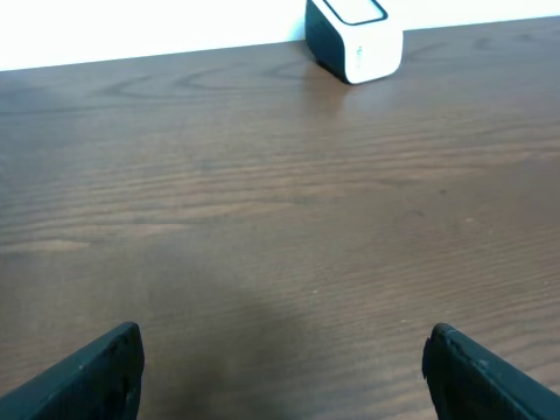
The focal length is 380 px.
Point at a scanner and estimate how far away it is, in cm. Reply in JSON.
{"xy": [355, 37], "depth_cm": 43.0}
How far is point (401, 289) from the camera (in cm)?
25.6
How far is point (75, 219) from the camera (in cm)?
30.2
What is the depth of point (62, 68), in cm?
50.1
